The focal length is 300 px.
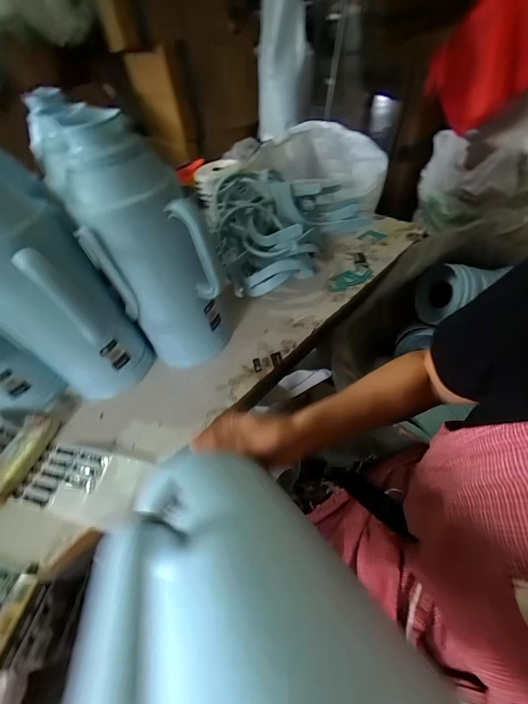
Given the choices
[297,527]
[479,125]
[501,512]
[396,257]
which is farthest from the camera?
[479,125]

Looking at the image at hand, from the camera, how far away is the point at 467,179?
111.8 cm

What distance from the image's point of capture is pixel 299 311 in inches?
24.64

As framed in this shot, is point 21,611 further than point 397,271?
No

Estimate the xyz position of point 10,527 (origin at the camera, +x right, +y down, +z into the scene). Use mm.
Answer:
(-367, 253, 431)

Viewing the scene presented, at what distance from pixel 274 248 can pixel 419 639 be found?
2.016 feet

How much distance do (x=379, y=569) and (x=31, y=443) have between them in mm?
541

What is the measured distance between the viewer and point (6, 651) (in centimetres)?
36.1

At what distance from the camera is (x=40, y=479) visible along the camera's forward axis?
0.470 m

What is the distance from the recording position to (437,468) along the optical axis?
0.879 feet

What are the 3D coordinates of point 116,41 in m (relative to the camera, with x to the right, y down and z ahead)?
(-0.910, -1.921, 1.839)

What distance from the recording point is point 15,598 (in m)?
0.372

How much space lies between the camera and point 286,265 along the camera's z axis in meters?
0.585

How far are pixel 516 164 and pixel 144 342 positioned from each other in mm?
1493

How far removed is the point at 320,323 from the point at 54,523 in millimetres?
539

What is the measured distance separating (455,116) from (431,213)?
0.384 meters

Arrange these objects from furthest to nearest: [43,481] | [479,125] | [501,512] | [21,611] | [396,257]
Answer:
[479,125]
[396,257]
[43,481]
[21,611]
[501,512]

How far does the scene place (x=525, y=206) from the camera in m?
1.148

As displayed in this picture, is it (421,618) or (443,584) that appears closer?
(443,584)

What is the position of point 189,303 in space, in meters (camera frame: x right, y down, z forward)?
(-0.122, -0.081, 0.491)

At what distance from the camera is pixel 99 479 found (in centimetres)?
44.8

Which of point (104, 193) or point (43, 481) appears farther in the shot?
point (43, 481)

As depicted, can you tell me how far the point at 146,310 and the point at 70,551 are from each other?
0.355m
